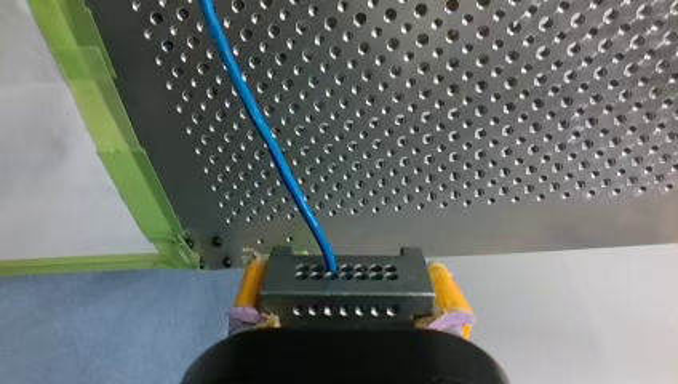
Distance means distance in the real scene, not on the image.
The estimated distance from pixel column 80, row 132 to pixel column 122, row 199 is 7 cm.
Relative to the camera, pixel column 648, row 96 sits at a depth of 35 cm.
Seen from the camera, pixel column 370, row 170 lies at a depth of 41 cm.
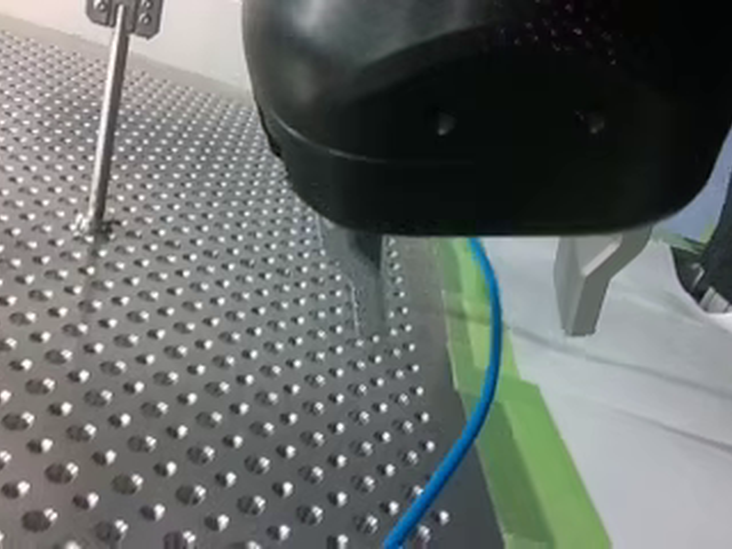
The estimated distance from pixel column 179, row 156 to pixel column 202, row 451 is 31 cm.
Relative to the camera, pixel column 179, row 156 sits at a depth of 51 cm.
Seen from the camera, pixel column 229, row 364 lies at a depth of 31 cm.
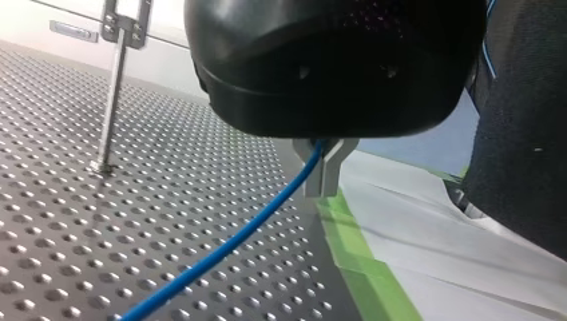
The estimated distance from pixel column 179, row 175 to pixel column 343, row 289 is 19 cm.
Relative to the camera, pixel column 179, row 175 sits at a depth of 38 cm.
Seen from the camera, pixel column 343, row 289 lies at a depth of 29 cm.
